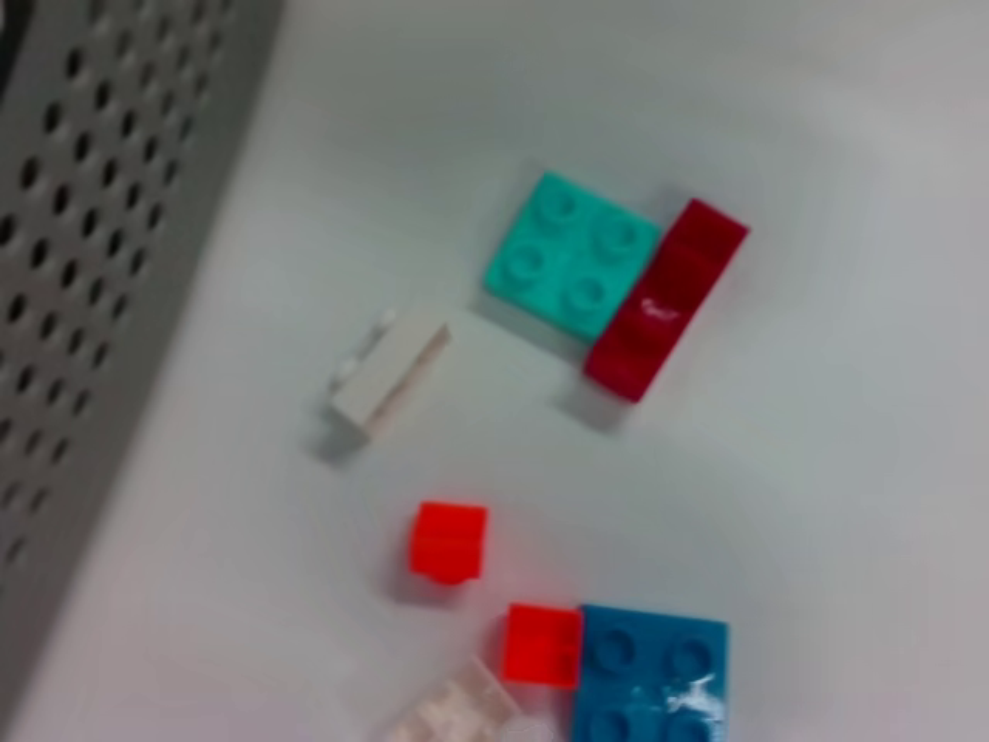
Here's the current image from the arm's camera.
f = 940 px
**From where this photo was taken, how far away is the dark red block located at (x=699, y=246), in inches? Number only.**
8.6

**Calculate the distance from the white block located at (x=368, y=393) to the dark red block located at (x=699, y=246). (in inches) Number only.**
3.3

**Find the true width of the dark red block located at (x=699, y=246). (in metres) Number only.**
0.014

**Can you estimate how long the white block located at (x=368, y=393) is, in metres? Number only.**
0.031

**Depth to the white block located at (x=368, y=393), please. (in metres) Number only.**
0.209

